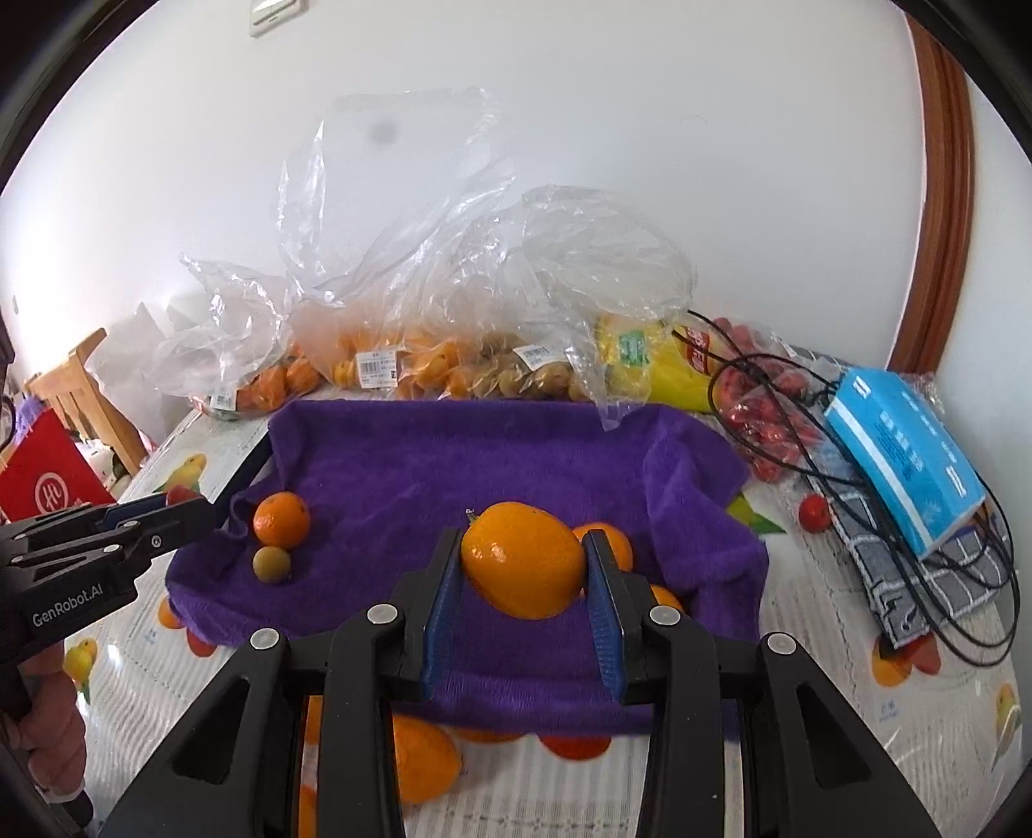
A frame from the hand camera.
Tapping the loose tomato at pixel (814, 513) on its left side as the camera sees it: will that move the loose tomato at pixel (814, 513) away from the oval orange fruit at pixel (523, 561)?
yes
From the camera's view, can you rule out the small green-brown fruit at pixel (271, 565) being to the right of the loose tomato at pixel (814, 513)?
yes
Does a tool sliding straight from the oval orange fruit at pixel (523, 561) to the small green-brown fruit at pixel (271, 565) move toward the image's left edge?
yes
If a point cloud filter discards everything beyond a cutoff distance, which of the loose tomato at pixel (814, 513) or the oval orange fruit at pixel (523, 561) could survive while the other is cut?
the oval orange fruit
